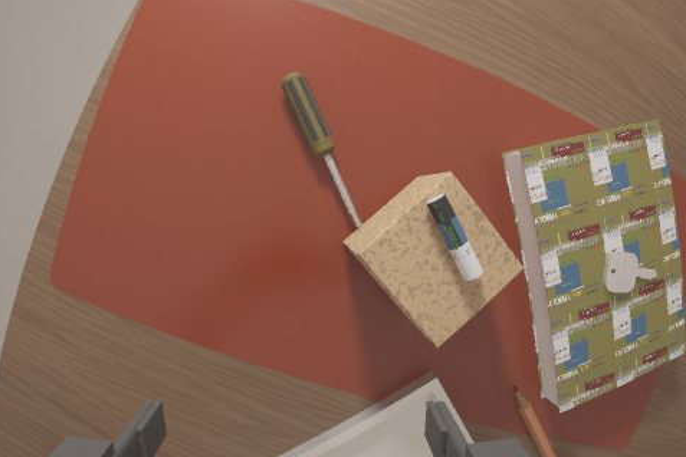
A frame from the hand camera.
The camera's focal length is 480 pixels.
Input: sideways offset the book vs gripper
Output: 17 centimetres to the right
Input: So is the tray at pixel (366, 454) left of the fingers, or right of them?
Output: right
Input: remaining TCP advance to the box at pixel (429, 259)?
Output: about 9 centimetres
